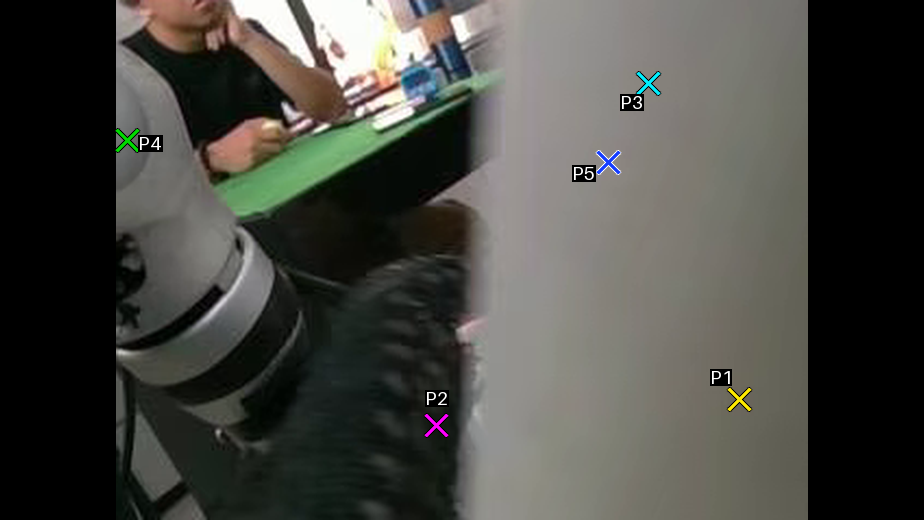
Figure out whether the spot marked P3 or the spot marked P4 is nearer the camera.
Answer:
The closer one is the spot marked P3.
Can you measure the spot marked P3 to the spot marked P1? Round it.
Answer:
~3 cm
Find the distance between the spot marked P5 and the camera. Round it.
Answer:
Depth: 8 cm.
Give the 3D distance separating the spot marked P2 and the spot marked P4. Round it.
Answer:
approx 24 cm
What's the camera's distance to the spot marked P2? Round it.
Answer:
The depth is 7 cm.
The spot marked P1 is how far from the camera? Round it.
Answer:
Roughly 6 cm.
